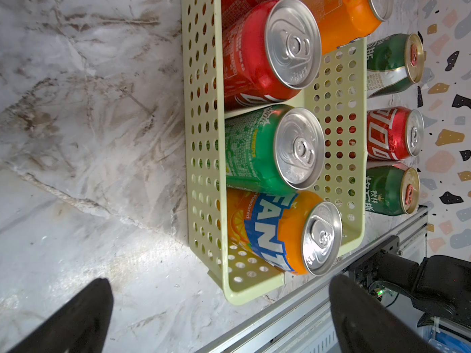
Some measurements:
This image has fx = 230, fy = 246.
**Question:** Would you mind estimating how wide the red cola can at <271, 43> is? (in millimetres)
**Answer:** About 71 mm.

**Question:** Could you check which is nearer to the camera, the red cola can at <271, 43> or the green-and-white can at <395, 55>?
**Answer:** The red cola can.

